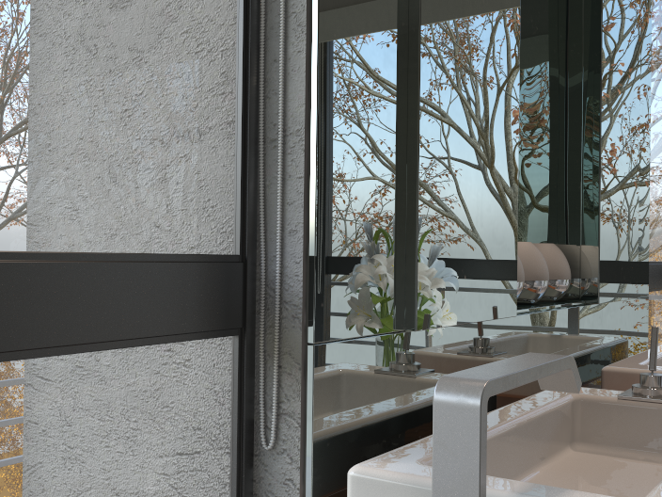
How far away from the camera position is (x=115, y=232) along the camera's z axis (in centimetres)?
519

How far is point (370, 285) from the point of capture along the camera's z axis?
106 centimetres

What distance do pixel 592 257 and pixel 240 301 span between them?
47.5 inches

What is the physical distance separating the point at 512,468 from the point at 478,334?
26 centimetres

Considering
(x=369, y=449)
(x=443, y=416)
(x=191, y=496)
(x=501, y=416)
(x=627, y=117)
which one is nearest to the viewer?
(x=443, y=416)

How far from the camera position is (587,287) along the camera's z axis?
195cm

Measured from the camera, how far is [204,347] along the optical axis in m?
4.89

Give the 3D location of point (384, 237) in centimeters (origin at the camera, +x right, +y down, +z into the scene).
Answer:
(7, -1, 109)

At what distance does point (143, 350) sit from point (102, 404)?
0.42m

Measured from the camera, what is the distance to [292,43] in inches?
38.0

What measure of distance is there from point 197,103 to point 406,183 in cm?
422

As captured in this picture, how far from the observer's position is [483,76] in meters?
1.33

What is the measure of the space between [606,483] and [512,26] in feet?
2.48

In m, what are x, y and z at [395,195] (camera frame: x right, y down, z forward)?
(0.09, -0.07, 1.12)

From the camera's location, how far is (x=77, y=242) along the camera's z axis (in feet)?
16.8

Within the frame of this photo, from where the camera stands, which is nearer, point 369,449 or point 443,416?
point 443,416

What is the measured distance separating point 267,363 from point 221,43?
443 cm

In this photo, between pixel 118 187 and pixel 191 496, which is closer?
pixel 191 496

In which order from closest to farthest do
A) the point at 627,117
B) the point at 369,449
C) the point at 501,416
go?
the point at 369,449 < the point at 501,416 < the point at 627,117

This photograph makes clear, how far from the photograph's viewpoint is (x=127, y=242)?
525 cm

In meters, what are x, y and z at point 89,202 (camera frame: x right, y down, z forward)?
(-1.52, -0.29, 5.22)

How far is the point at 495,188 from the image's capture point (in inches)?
54.1

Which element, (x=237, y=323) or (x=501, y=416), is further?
(x=501, y=416)
